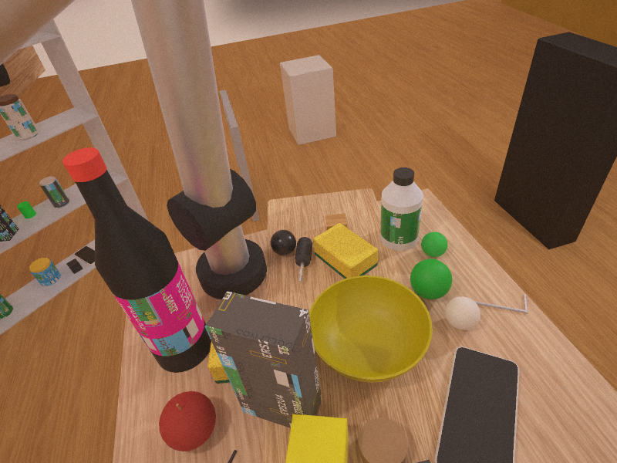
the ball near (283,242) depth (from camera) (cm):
62.8
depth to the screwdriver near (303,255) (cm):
62.0
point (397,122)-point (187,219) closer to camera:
point (187,219)
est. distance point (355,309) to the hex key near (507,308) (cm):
20.6
